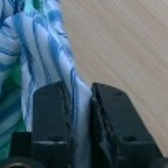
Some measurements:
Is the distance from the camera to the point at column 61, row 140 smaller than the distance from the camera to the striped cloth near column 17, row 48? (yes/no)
Yes
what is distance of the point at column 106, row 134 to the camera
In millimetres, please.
82 millimetres
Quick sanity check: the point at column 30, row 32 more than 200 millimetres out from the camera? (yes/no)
No
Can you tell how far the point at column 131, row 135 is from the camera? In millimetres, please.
77 millimetres
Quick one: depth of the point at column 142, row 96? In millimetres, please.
214 millimetres
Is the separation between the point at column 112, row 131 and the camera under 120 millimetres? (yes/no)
Yes
